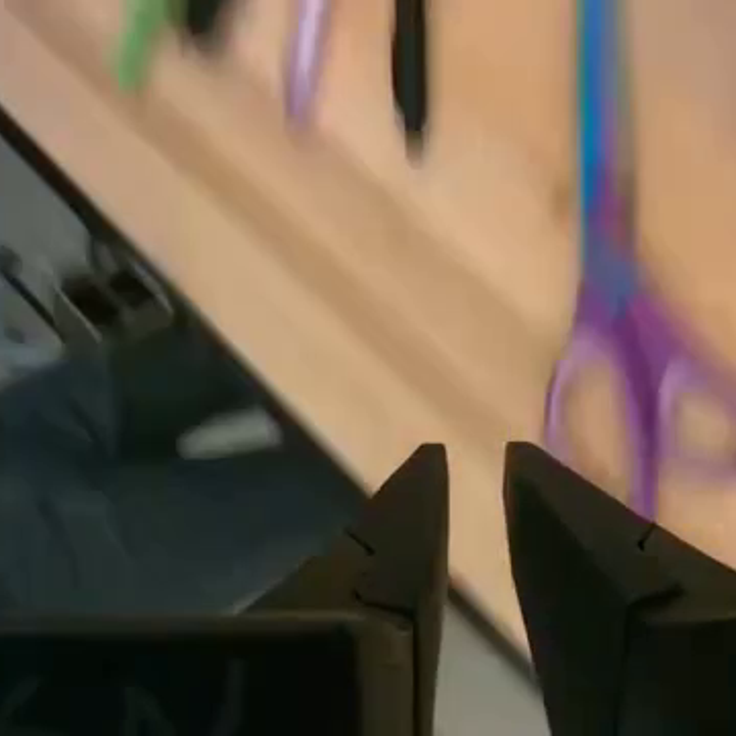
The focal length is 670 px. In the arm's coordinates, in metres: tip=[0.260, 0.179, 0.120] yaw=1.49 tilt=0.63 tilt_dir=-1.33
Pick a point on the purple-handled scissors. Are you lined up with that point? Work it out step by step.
Purple-handled scissors: pixel (626, 330)
Spot straight below the gripper: (709, 247)
Offset right in the image: about -0.020 m
Offset up in the image: about -0.035 m
Image right, in the arm's axes = (cos(yaw), sin(yaw)) = (cos(1.49), sin(1.49)) = (0.081, 0.997)
Image up, in the arm's axes = (-sin(yaw), cos(yaw)) = (-0.997, 0.081)
Move = offset right * image right + offset up * image up = -0.020 * (0.081, 0.997) + (-0.035) * (-0.997, 0.081) = (0.033, -0.023) m
Target = tip + move = (0.260, 0.179) + (0.033, -0.023) = (0.293, 0.156) m
Length of the move = sqrt(0.033^2 + (-0.023)^2) = 0.040 m
Lined up (within 0.02 m)? 0.040 >= 0.02, so no
